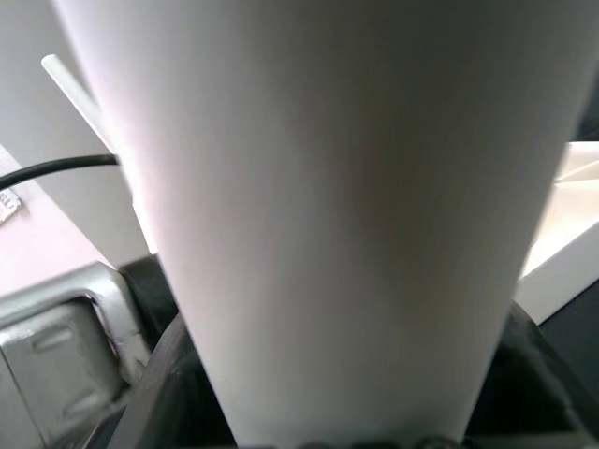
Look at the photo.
> How far is the leg @ (337, 214) from where the picture was taken? No need to be exact.
I'd estimate 42 mm.
> Range to the surface at (109, 367)? No need to be exact.
119 mm.
> Distance from camera to the surface at (89, 393): does it exceed 63 mm? Write 1 for yes and 0 for no.
1
> Depth estimate for the surface at (563, 309), please. No need to be exact.
231 mm from the camera.
